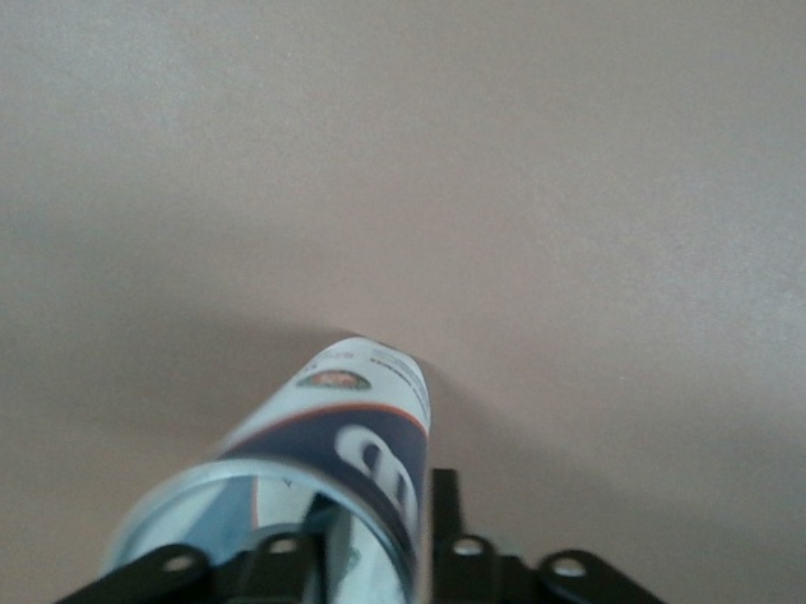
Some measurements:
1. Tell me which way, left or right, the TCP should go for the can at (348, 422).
Left for the can at (348, 422).
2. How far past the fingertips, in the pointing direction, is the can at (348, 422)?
It's 18 mm.
